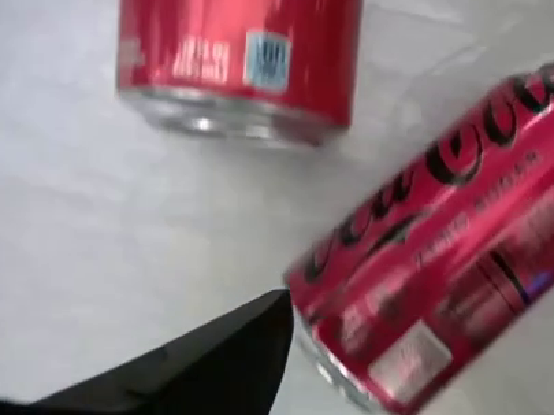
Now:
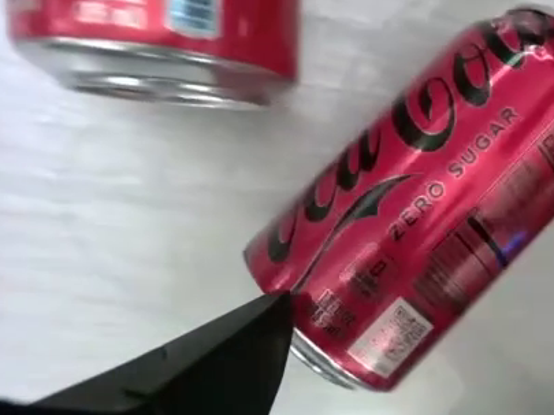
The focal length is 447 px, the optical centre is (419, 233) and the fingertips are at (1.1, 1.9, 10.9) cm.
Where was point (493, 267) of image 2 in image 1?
[516, 304]
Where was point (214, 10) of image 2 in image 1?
[283, 64]
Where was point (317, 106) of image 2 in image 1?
[363, 149]
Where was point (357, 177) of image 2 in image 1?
[389, 209]
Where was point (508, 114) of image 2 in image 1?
[531, 157]
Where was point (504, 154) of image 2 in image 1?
[527, 194]
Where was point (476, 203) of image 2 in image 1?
[499, 239]
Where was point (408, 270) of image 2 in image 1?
[430, 298]
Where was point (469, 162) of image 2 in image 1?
[493, 199]
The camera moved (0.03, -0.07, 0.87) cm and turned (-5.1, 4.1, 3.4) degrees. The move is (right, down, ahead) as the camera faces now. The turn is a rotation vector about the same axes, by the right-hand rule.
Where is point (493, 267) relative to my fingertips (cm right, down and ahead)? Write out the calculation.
Match in image 1: (516, 304)
Lens distortion: small
With the camera's turn undone = (516, 304) rotated by (5.1, -4.1, -3.4) degrees = (485, 258)
Disparity in y = 258 − 267 = -9 px, too small to triangulate
Estimated depth ≈ 12.1 cm
Right of the camera = (x − centre x) × depth / focal length = (493 − 419) × 12.1 / 447 = 2.0 cm
Down from the camera = (y − centre y) × depth / focal length = (267 − 233) × 12.1 / 447 = 0.9 cm
From the fingertips = (right, down, depth) − fingertips = (2.0, 0.9, 12.1) − (1.1, 1.9, 10.9) = (0.9, -1.0, 1.2) cm
Would the fingertips close on that exact spot? maybe
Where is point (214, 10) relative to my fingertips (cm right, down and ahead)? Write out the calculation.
Match in image 1: (283, 64)
Lens distortion: small, but there's too little parallax to triangulate reliably
Estimated depth ≈ 10.2 cm
Right of the camera = (x − centre x) × depth / focal length = (214 − 419) × 10.2 / 447 = -4.7 cm
Down from the camera = (y − centre y) × depth / focal length = (10 − 233) × 10.2 / 447 = -5.1 cm
From the fingertips = (right, down, depth) − fingertips = (-4.7, -5.1, 10.2) − (1.1, 1.9, 10.9) = (-5.8, -7.0, -0.7) cm
Would the fingertips close on that exact spot? no
